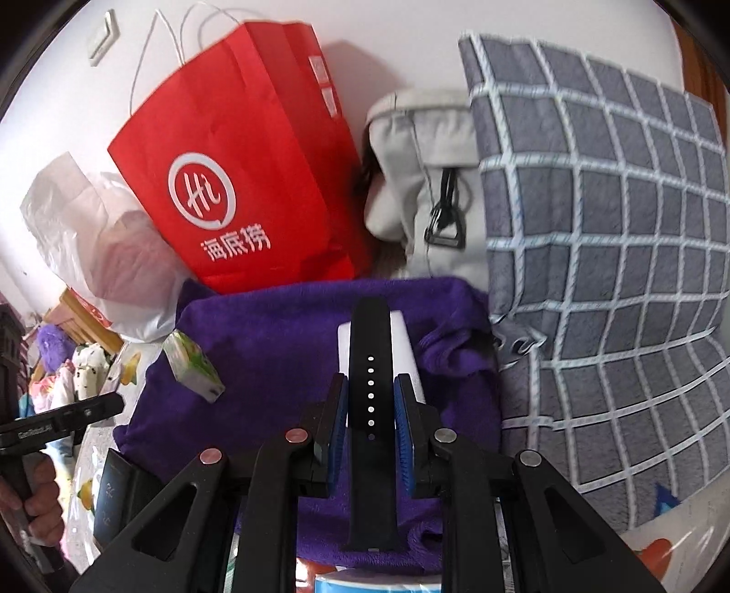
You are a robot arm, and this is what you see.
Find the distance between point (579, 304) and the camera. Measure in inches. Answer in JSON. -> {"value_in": 5.4}
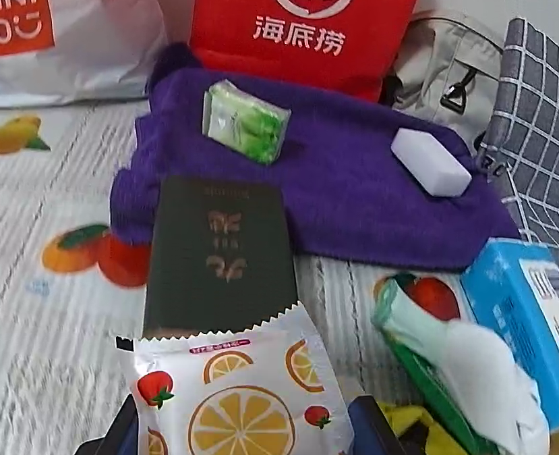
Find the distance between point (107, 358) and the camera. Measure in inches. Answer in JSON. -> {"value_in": 8.7}
